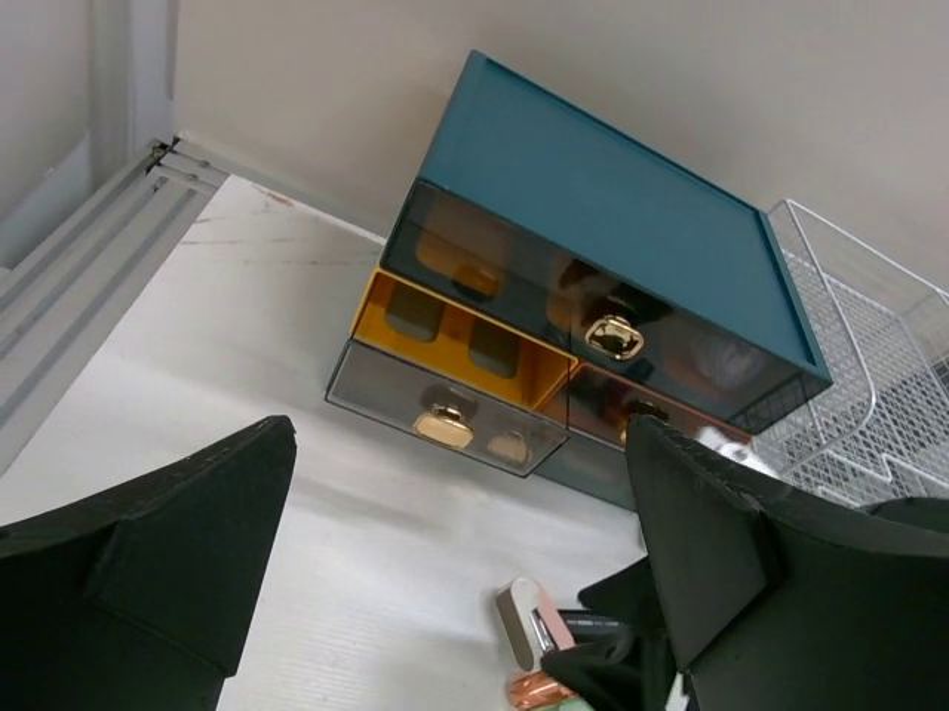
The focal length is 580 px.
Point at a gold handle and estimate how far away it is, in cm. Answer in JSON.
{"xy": [442, 425], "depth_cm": 37.8}
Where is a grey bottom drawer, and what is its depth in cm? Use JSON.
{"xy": [380, 385], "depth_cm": 48.0}
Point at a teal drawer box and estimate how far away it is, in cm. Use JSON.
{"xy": [544, 221], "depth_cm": 37.7}
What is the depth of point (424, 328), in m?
0.478
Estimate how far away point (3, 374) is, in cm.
40.4
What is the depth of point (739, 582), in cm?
8.3
